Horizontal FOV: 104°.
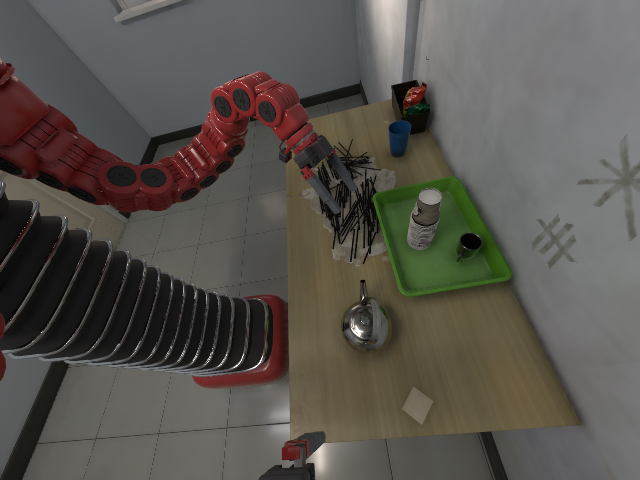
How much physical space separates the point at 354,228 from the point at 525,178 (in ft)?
1.572

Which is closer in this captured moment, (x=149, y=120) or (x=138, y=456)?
(x=138, y=456)

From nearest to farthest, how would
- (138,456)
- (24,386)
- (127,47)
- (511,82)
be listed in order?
(511,82)
(138,456)
(24,386)
(127,47)

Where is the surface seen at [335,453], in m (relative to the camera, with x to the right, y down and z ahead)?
(0.072, 0.998, 1.163)

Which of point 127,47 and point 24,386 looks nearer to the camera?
point 24,386

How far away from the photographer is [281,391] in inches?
52.80

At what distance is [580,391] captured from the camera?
1.680 ft

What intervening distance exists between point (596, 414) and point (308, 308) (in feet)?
2.142

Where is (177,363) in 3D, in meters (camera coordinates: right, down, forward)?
(-0.533, 0.462, 0.929)

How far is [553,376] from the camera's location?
569 millimetres

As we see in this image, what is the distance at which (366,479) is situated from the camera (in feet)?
3.595

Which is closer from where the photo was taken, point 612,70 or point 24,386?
point 612,70

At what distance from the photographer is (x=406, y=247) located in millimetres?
802

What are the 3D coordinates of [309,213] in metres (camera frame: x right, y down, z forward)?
(-0.041, -0.102, 0.960)

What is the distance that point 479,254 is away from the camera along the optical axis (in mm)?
742

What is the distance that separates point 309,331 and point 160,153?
301.4 cm

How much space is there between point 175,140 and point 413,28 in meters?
2.806

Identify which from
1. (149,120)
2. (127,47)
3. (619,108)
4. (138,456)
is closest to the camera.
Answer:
(619,108)

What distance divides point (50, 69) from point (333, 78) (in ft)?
7.548

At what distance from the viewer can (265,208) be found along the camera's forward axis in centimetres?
205.1

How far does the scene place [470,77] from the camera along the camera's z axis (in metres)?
0.698

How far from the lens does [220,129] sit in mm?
557

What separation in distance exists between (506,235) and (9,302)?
116.2 centimetres
